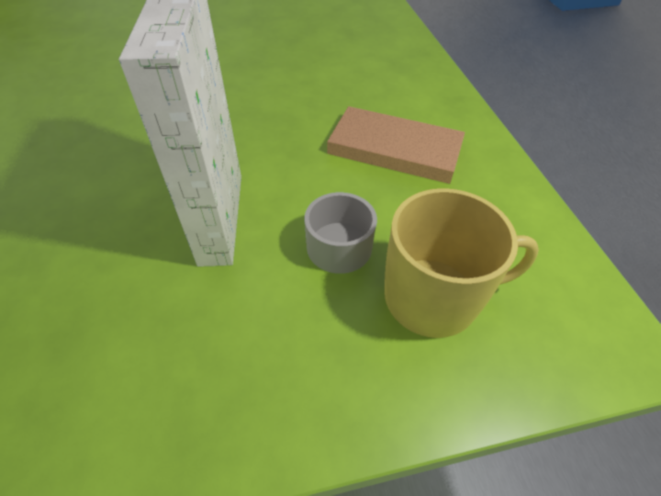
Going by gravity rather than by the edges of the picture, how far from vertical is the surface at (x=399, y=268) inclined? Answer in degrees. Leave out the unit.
1
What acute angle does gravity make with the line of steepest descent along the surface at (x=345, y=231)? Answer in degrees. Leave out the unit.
90
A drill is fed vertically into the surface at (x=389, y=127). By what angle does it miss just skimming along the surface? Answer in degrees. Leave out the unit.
90
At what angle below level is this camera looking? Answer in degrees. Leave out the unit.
51
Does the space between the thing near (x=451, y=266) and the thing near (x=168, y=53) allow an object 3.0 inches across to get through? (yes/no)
yes
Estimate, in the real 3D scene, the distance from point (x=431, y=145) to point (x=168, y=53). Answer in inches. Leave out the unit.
13.7
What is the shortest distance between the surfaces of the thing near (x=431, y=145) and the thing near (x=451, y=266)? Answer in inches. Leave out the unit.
4.6
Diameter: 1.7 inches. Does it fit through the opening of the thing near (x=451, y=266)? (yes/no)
yes
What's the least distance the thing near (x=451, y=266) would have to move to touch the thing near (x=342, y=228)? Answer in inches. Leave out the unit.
0.9
